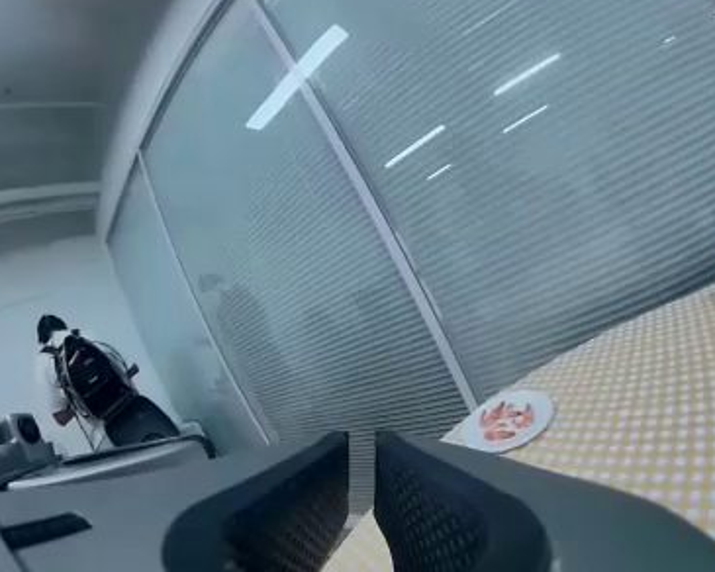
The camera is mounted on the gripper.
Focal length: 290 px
How far off is the plate located at (512, 418) from whoever took this picture (m)? Answer: 0.421 metres.
Which object has the greater depth, the surface at (128, 300) or the surface at (506, 426)? Answer: The surface at (128, 300).
What's the length of the vector from the plate located at (512, 418) to the surface at (406, 384) (m)? Answer: 0.498 metres.
I want the one farther from the camera, the surface at (486, 222) or the surface at (118, 187). Answer: The surface at (118, 187).
What's the distance from my viewpoint to the surface at (406, 384) (m)? Answer: 0.900 metres.
What distance separates the surface at (482, 61) from the camera (m)? Answer: 0.572 metres.
Please give distance of the surface at (486, 222) from the surface at (128, 300). [m] Answer: 2.469 metres.
